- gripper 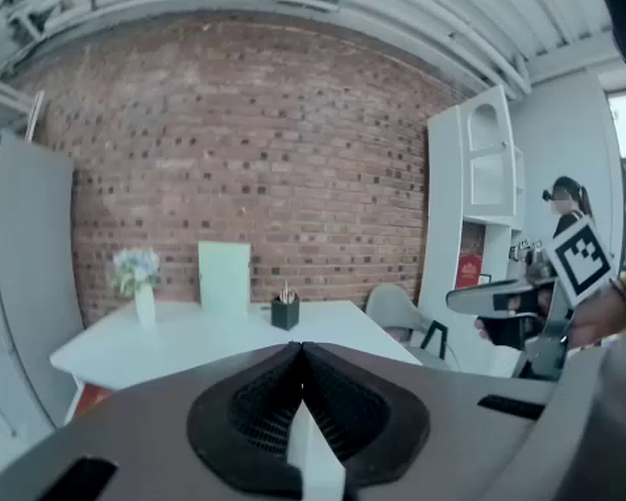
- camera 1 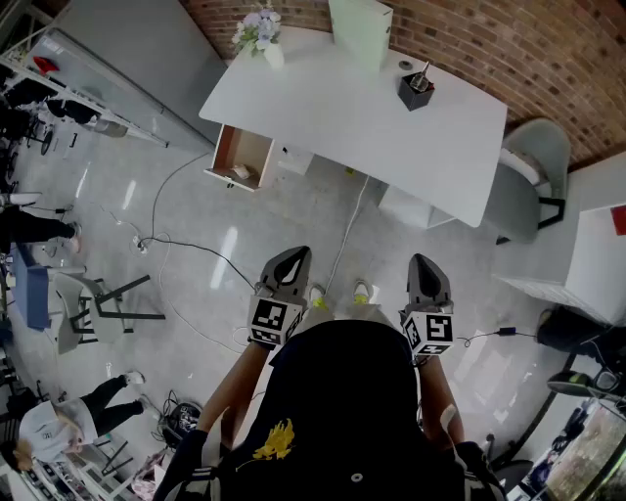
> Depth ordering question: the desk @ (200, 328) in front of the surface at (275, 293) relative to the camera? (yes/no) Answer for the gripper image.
Yes.
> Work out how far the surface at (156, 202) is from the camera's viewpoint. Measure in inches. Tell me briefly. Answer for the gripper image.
Maybe 32.2 inches.
